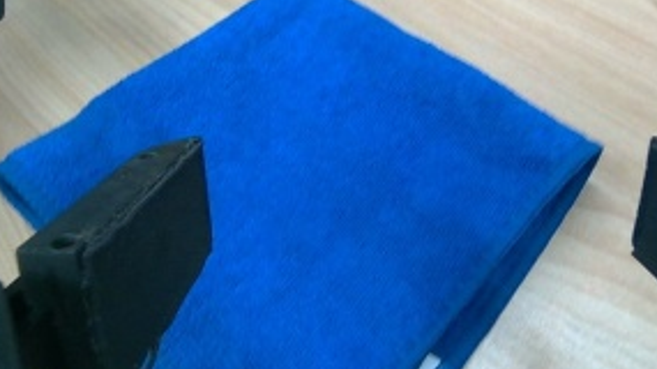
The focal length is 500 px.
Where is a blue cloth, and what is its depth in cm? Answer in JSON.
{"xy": [395, 178], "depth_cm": 16.8}
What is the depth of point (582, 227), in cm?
17.0
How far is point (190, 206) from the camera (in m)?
0.087
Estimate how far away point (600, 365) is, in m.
0.146
